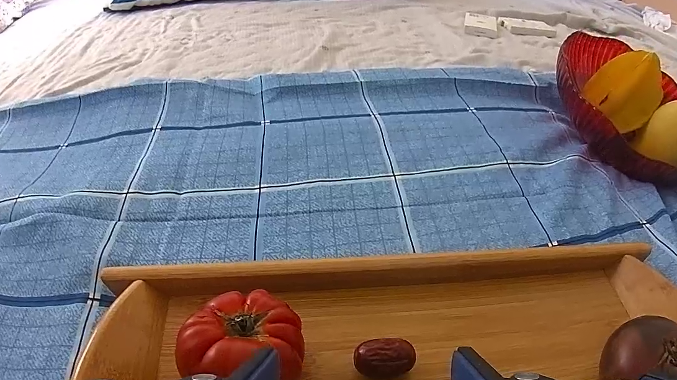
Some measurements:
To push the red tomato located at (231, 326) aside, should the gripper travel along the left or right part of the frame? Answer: Left.
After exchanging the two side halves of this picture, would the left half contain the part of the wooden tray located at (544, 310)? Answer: Yes.
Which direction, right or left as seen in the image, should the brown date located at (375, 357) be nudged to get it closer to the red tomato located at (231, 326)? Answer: Left.
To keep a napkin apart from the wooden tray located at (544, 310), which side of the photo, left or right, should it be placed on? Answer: Left.
